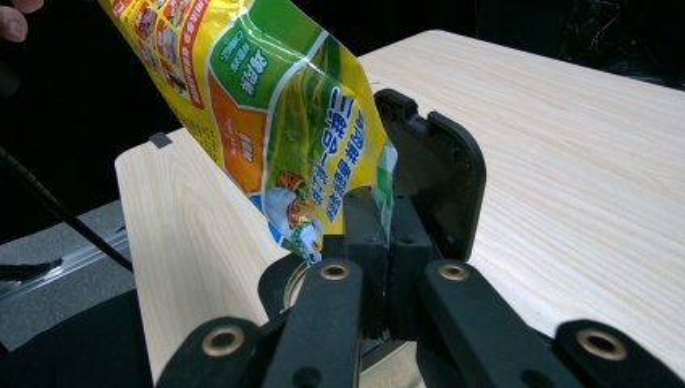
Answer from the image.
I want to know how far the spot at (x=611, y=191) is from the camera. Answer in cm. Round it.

Somewhere near 31 centimetres.

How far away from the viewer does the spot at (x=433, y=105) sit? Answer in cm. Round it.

It's 46 centimetres away.

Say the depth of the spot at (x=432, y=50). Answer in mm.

About 597 millimetres.

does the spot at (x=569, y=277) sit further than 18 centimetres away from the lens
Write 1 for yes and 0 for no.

1

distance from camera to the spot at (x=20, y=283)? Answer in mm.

Somewhere near 1185 millimetres.

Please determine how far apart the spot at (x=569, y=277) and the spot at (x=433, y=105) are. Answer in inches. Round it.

Close to 11 inches.

